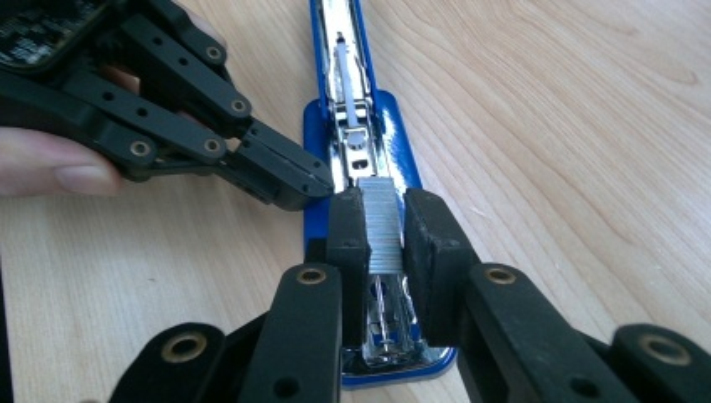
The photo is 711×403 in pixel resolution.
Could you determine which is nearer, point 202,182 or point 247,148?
point 247,148

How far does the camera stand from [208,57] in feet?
0.44

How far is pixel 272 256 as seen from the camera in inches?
6.53

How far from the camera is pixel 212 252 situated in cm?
16.8

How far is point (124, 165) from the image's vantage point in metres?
0.12

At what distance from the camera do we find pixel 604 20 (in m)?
0.21

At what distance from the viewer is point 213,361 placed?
54 millimetres

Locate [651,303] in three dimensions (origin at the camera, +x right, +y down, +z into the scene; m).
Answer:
(0.121, 0.041, 0.147)

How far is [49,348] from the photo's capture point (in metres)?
0.15

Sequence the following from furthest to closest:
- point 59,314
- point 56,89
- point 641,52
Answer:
point 641,52 → point 59,314 → point 56,89

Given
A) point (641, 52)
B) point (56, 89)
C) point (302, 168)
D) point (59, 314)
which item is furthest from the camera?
point (641, 52)

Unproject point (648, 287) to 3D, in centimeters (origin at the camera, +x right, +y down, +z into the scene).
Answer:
(12.1, 3.6, 15.0)

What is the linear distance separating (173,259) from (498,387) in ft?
0.50

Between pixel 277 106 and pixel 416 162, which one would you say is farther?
pixel 277 106

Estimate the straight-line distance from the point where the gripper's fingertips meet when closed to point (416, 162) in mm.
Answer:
77

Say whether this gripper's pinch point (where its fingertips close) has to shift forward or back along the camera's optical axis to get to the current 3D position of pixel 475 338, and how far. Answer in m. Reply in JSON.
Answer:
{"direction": "back", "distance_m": 0.045}

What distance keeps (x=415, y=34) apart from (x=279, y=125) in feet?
0.33

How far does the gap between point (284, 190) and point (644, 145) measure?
0.17m

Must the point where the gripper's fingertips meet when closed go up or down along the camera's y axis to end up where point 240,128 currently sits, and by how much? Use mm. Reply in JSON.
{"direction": "up", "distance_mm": 34}

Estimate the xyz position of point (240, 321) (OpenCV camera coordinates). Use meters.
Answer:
(-0.049, 0.051, 0.155)

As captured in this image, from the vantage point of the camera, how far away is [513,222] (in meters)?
0.17

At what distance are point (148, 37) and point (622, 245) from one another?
204 millimetres

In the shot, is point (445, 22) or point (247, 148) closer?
point (247, 148)

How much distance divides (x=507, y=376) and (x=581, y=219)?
5.42 inches

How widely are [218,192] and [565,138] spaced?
17.5cm

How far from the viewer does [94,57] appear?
0.12m

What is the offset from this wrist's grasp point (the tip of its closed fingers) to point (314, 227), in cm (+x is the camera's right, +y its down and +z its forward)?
(-2.6, 0.5, 4.4)
